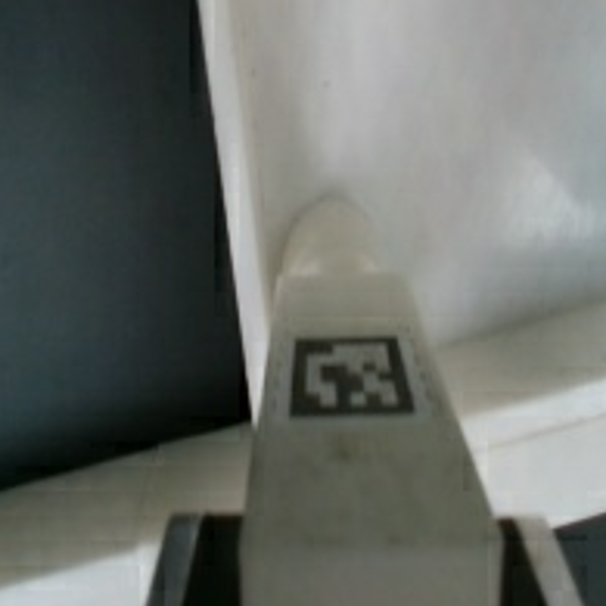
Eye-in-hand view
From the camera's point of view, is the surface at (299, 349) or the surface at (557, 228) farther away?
The surface at (557, 228).

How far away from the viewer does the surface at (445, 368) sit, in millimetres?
Roughly 156 millimeters.

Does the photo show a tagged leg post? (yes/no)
Yes.

